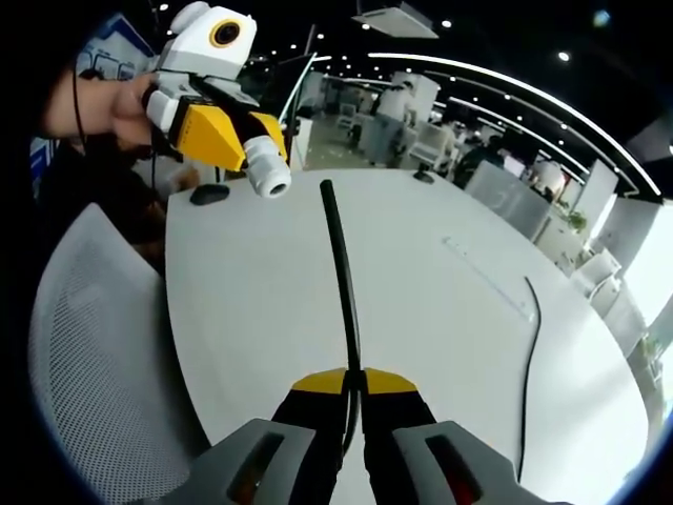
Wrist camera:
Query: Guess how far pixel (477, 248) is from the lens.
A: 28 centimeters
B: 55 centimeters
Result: B
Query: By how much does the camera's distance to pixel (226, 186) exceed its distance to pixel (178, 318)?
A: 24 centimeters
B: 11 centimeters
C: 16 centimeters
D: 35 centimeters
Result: A
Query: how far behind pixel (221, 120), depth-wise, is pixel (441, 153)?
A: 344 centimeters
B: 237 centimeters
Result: B
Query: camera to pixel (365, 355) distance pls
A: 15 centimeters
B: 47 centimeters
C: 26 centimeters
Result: C
